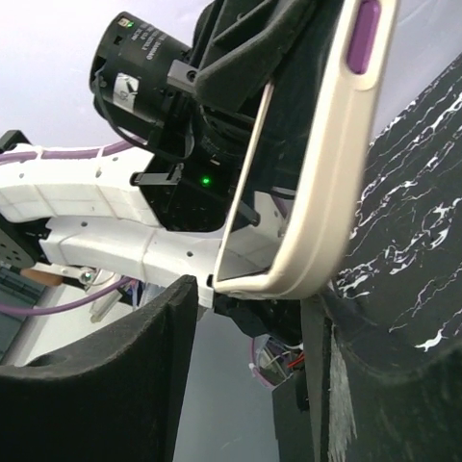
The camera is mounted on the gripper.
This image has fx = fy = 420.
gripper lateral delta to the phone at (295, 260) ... right: 1.2 cm
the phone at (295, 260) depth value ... 8.3 cm
